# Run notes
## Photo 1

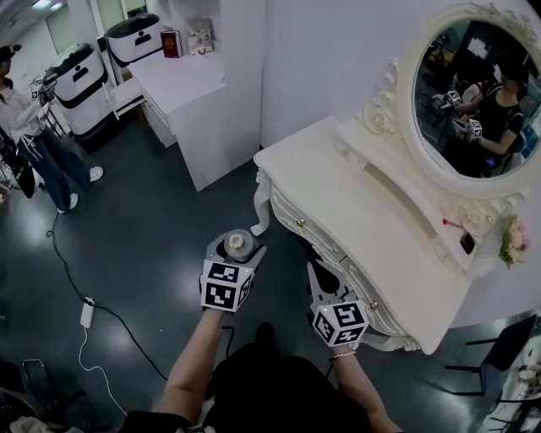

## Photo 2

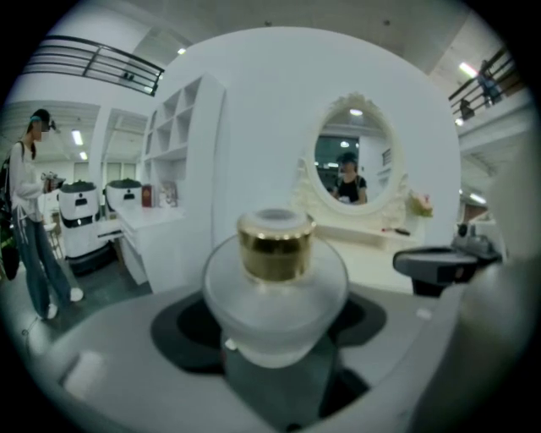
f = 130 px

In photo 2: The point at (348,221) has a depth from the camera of 24.6 inches.
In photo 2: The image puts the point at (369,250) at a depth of 20.3 inches.
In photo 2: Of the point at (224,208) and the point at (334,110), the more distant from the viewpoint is the point at (224,208).
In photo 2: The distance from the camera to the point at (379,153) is 21.2 inches.
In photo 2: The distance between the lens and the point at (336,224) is 23.2 inches.
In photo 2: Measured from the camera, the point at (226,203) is 37.5 inches away.
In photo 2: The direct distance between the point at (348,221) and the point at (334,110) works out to 24.8 inches.
